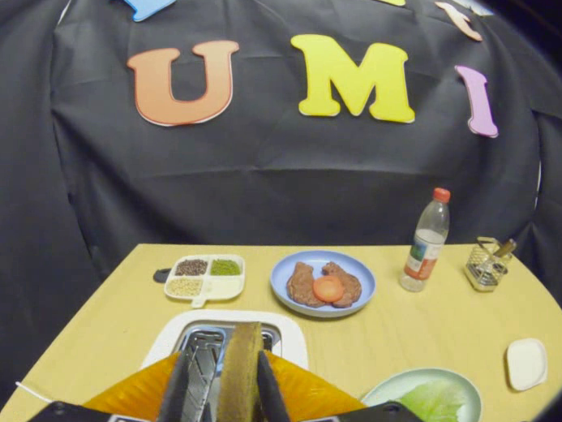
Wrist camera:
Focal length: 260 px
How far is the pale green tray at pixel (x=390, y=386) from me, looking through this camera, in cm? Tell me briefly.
24.6 cm.
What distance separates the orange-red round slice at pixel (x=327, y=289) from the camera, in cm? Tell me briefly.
47.0 cm or so.
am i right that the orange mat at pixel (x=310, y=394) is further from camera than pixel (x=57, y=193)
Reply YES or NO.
NO.
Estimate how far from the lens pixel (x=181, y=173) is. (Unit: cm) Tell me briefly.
It's roughly 71.5 cm from the lens.
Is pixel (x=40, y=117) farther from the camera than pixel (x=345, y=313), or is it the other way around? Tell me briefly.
My answer is pixel (x=40, y=117).
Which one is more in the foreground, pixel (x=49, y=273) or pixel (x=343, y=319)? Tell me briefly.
Pixel (x=343, y=319), by the look of it.
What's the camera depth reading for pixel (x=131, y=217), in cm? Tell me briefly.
About 74.3 cm from the camera.
